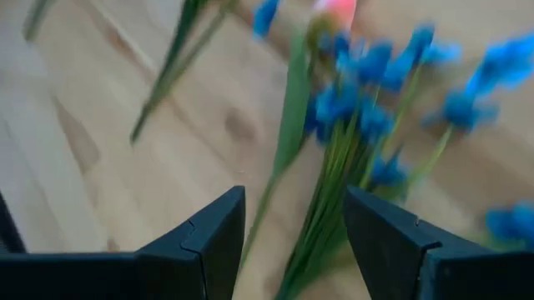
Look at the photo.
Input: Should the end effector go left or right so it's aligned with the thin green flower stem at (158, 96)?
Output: left
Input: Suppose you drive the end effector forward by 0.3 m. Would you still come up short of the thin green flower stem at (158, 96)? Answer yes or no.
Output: no
